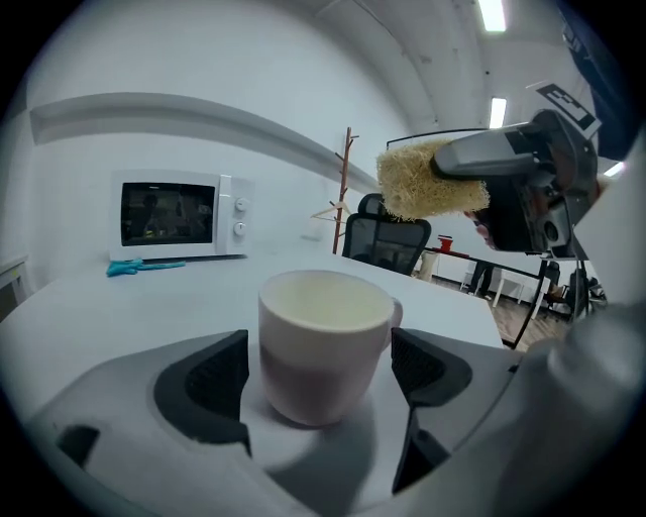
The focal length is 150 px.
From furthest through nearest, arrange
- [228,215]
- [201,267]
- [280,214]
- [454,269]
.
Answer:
[454,269], [280,214], [228,215], [201,267]

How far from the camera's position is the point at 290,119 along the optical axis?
2.445 feet

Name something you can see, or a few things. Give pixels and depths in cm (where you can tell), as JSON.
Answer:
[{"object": "scrubber", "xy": [425, 182], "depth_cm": 9.7}, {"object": "cream cup", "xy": [324, 339]}]

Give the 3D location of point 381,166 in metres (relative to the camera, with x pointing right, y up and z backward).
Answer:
(0.048, 0.076, -0.112)

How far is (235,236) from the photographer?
1.400ft

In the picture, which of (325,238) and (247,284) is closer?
(247,284)

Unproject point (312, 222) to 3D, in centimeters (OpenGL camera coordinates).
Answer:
(-8.8, 28.9, -124.0)

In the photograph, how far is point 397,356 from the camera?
0.07 meters

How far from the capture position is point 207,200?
1.147 feet

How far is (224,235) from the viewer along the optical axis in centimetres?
40.0

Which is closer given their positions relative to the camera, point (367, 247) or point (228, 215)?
point (228, 215)

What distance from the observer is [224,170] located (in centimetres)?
70.9

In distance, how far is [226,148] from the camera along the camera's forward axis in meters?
0.68

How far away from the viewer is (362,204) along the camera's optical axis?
2.977 feet

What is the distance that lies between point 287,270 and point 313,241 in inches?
35.35

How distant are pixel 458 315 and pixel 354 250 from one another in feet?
2.43

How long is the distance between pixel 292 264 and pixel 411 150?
1.403 feet

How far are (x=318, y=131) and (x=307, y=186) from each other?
0.41 m
